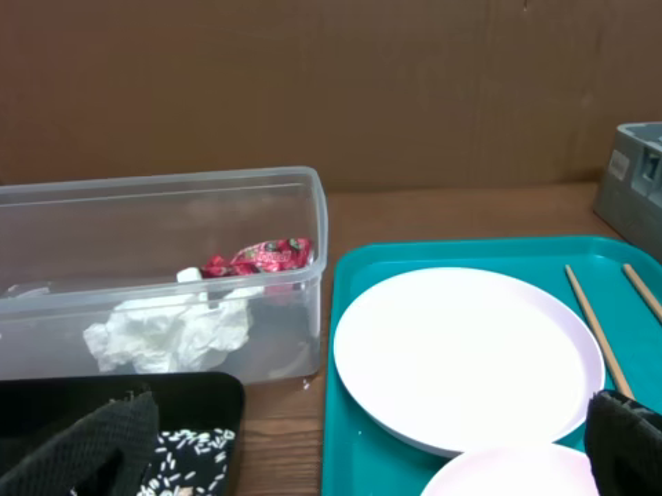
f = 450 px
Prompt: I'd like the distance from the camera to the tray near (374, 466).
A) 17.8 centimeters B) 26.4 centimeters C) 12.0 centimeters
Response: B

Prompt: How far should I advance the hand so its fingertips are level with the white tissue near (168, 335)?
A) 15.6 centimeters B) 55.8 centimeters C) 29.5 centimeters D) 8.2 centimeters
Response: A

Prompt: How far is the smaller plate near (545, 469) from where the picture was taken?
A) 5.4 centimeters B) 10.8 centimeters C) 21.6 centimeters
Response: C

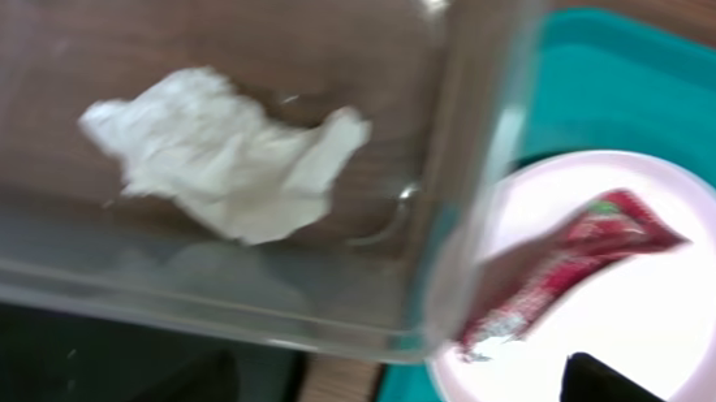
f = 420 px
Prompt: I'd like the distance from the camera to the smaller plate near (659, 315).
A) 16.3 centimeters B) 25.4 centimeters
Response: B

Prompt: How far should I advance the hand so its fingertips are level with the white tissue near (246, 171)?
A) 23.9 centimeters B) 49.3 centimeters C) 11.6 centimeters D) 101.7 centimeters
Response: C

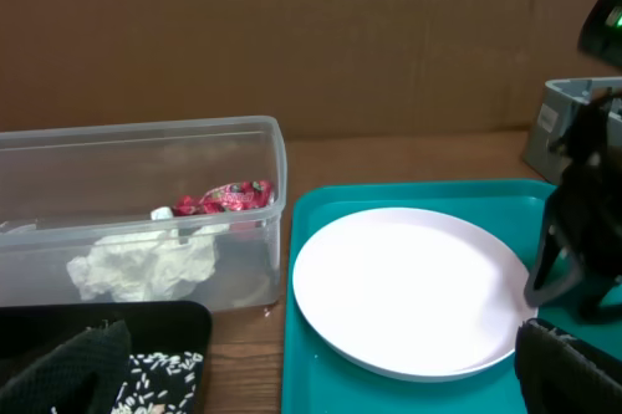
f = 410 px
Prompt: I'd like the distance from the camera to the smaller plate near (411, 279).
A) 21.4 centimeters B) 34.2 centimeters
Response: B

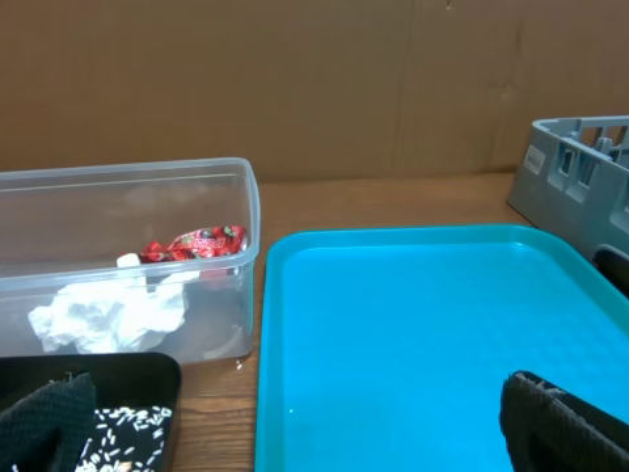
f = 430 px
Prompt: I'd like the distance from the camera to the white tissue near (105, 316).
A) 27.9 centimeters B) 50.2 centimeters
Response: A

